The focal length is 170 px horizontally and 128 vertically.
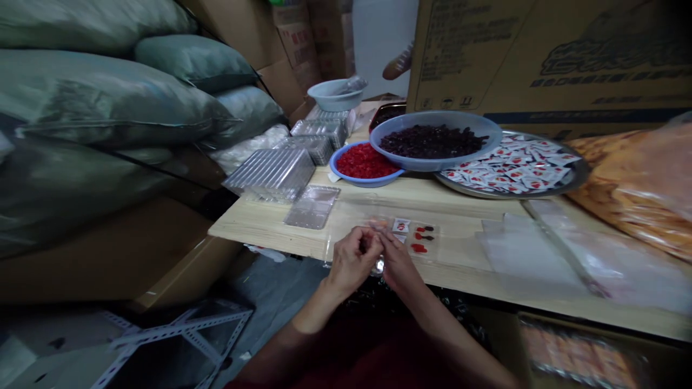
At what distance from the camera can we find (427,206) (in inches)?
19.64

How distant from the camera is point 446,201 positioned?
50.5 centimetres

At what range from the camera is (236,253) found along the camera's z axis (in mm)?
999

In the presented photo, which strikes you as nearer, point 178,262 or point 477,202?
point 477,202

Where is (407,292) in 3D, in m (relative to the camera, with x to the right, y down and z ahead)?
(0.090, 0.207, 0.267)

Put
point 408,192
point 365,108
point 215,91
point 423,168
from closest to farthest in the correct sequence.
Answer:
point 423,168
point 408,192
point 215,91
point 365,108

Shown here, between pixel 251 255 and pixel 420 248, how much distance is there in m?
1.167

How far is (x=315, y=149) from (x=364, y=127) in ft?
1.097

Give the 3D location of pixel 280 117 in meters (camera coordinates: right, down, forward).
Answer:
(-0.409, -0.591, 1.000)

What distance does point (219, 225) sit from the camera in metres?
0.536

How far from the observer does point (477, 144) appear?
412mm

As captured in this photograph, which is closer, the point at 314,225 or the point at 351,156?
the point at 314,225

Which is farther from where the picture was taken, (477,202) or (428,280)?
(477,202)

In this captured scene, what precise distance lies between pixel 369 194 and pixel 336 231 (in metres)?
0.192

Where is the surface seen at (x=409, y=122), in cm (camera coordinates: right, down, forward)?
(18.7, -29.6, 53.8)

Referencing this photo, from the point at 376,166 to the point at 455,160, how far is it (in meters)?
0.208

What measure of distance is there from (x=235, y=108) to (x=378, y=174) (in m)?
0.723

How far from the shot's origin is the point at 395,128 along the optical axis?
53.6 cm

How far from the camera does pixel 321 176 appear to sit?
641 mm

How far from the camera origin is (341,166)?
0.566 metres

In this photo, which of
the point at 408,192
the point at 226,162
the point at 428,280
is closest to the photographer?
the point at 428,280

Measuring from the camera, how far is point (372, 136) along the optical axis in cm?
48.8

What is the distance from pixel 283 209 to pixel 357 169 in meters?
0.293
